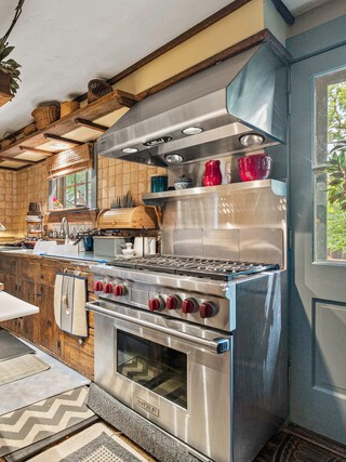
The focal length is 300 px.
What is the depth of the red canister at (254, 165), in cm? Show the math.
Endpoints: (237, 167), (271, 167)
Actual span ≈ 20.8 cm
Span in the image = 271 − 237 = 34 px
Depth = focal length × actual span ÷ span in the image = 300 × 20.8 ÷ 34 = 183.5 cm
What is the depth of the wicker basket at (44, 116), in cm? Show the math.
Endpoints: (31, 114), (60, 114)
Actual span ≈ 30.2 cm
Span in the image = 60 − 31 = 29 px
Depth = focal length × actual span ÷ span in the image = 300 × 30.2 ÷ 29 = 312.4 cm
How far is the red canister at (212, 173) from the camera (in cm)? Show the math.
Endpoints: (212, 159), (212, 186)
Actual span ≈ 18.5 cm
Span in the image = 186 − 159 = 27 px
Depth = focal length × actual span ÷ span in the image = 300 × 18.5 ÷ 27 = 205.6 cm
